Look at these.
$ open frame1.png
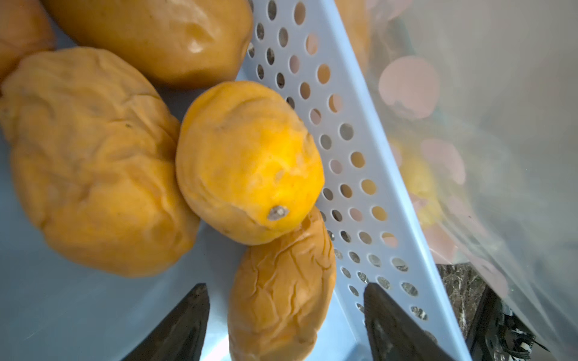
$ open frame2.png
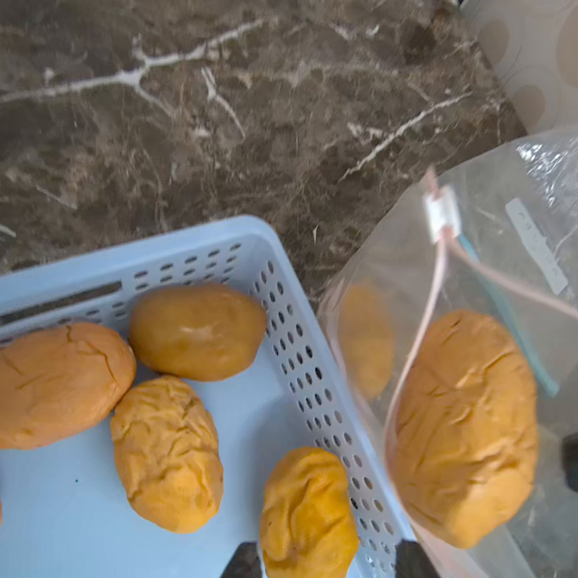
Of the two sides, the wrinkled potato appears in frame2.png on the right.
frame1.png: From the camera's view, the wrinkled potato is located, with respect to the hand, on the left.
